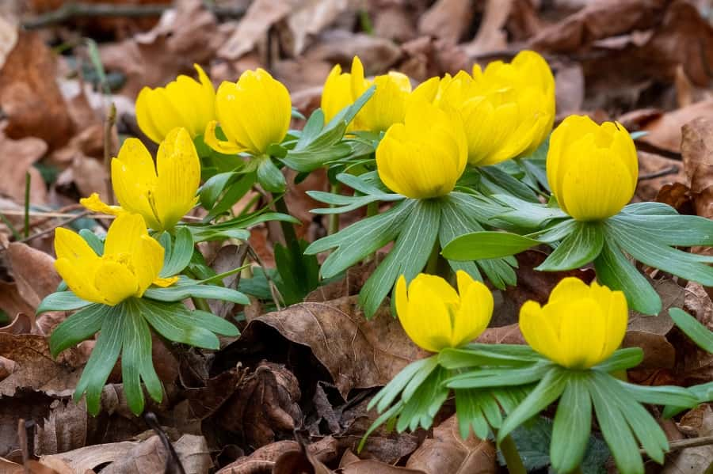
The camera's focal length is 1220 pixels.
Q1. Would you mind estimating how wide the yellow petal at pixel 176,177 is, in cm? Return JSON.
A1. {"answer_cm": 1.2}

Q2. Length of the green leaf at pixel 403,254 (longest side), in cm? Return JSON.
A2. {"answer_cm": 3.5}

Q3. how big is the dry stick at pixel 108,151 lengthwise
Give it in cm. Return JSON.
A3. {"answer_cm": 3.8}

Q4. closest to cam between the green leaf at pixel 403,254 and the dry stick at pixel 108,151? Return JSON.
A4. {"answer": "green leaf"}

